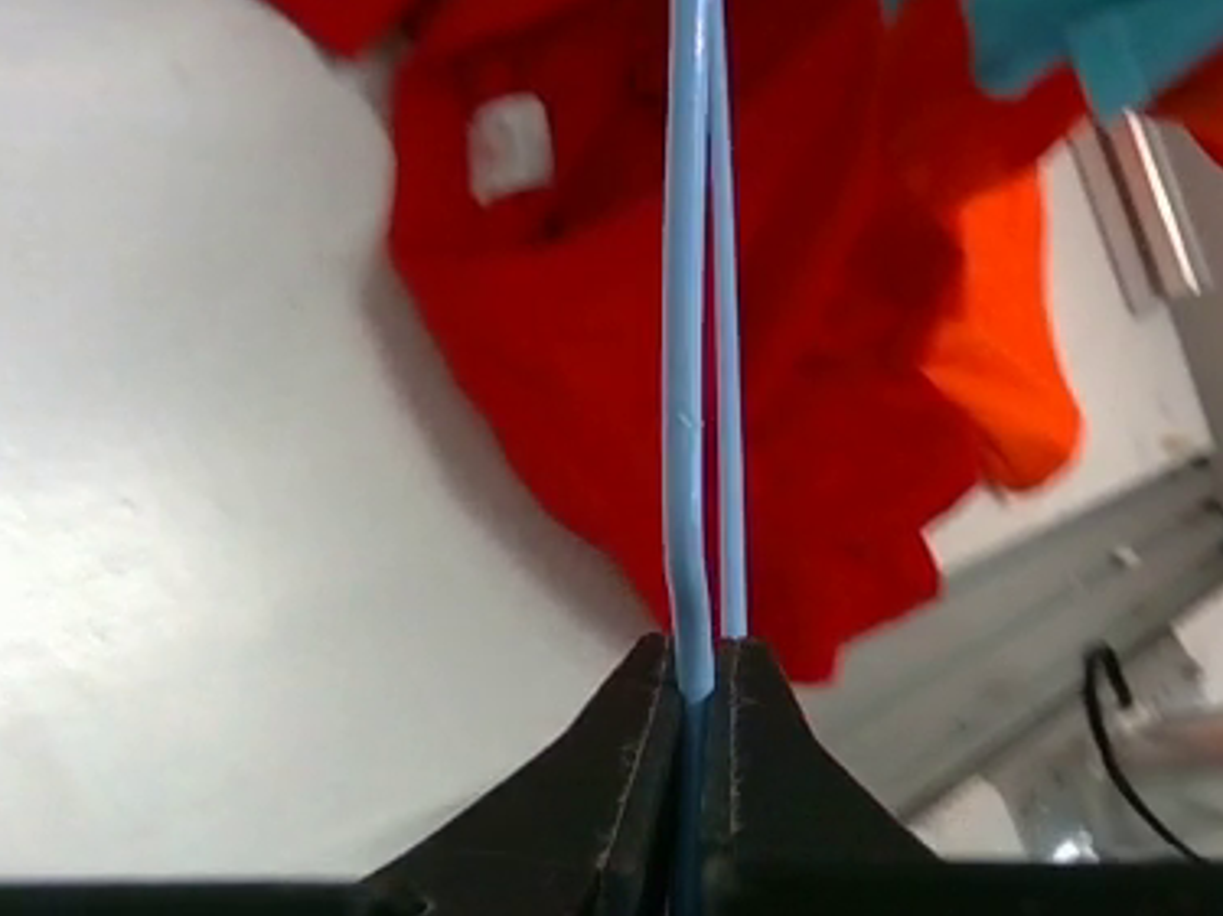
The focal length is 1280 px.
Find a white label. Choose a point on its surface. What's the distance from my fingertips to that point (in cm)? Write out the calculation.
Where the fingertips would meet: pixel (698, 662), depth ≈ 14.9 cm
White label: pixel (513, 132), depth ≈ 38.2 cm
Forward = object depth − fingertip depth = 38.2 − 14.9 = 23.3 cm
Right of the fingertips ≈ -6.5 cm
Down from the fingertips ≈ -13.4 cm
Distance = √(forward² + right² + down²) = √(23.3² + (-6.5)² + (-13.4)²) = 27.7 cm
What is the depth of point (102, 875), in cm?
28.3
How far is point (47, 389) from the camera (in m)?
0.30
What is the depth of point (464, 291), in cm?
35.9
